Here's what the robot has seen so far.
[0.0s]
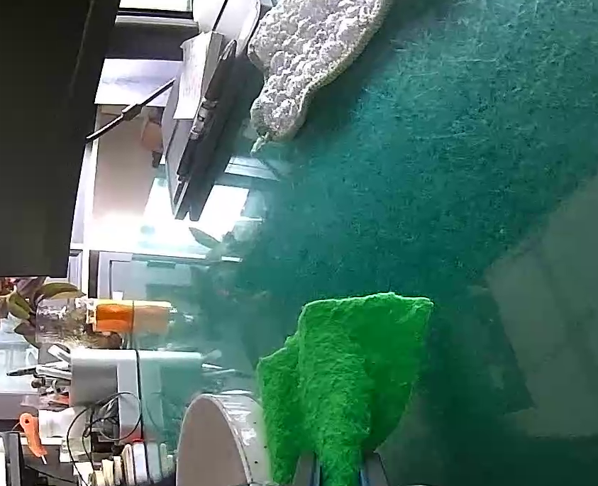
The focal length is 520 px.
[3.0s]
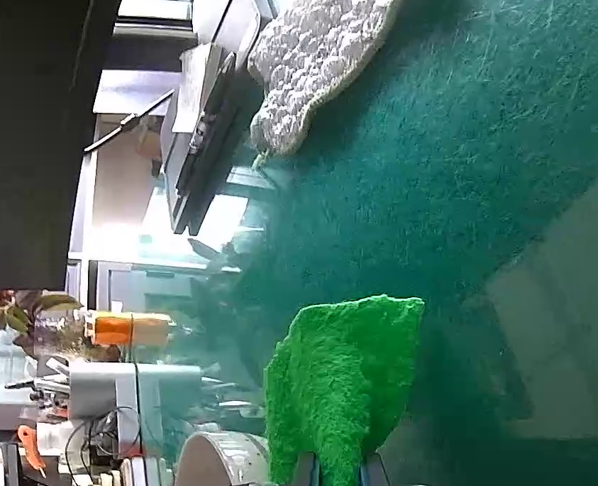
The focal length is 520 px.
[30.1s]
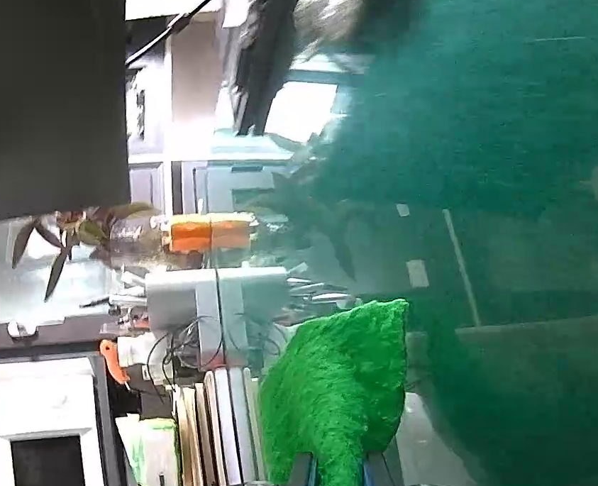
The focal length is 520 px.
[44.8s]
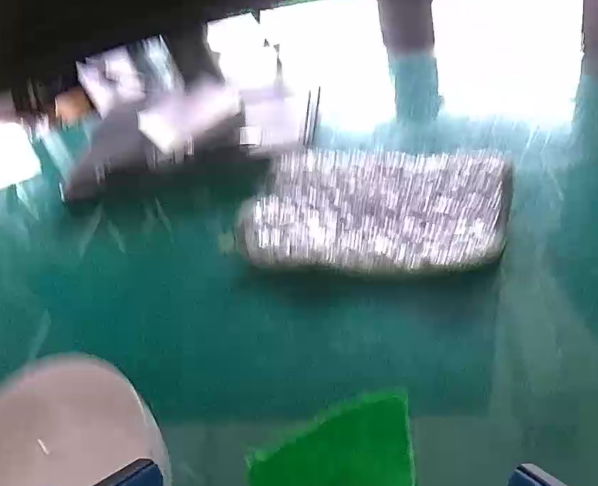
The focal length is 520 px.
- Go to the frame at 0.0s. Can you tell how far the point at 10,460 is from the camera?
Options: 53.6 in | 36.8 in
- 36.8 in
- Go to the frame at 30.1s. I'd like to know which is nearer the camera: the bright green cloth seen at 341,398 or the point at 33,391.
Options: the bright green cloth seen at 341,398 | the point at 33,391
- the bright green cloth seen at 341,398
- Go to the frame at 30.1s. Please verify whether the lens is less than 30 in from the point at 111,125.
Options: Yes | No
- Yes
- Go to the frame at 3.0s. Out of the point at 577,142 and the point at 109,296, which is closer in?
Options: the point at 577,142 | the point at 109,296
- the point at 577,142
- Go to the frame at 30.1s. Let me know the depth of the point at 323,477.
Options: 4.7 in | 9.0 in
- 4.7 in
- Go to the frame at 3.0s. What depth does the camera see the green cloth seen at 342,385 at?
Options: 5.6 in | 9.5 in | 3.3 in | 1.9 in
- 5.6 in
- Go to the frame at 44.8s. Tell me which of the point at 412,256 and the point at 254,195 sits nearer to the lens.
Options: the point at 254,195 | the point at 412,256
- the point at 412,256
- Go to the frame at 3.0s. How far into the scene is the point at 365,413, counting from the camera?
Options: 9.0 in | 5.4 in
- 5.4 in
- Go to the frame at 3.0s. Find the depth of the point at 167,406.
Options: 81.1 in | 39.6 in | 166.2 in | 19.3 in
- 19.3 in
